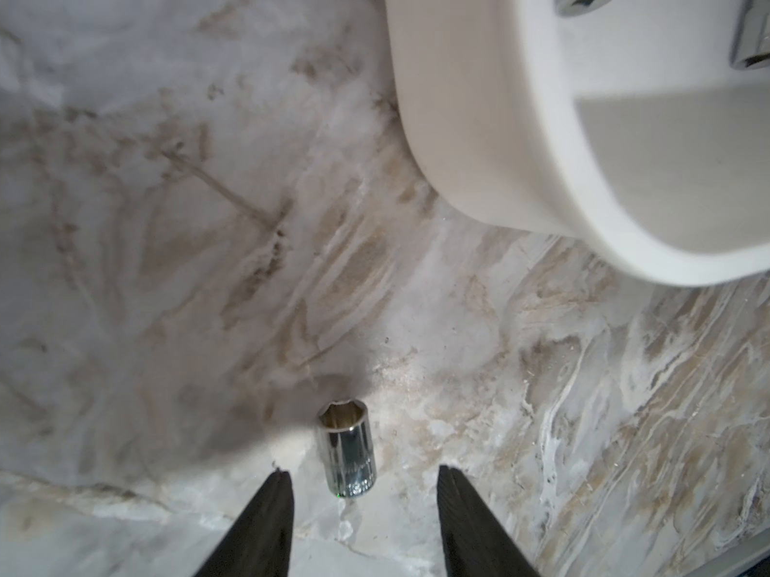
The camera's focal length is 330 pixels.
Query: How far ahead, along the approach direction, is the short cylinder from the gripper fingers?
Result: It's 1.1 centimeters.
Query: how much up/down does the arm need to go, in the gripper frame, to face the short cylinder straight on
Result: Should be 0.4 centimeters up.
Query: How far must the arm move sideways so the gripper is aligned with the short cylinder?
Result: Best guess: 0.6 centimeters to the left.
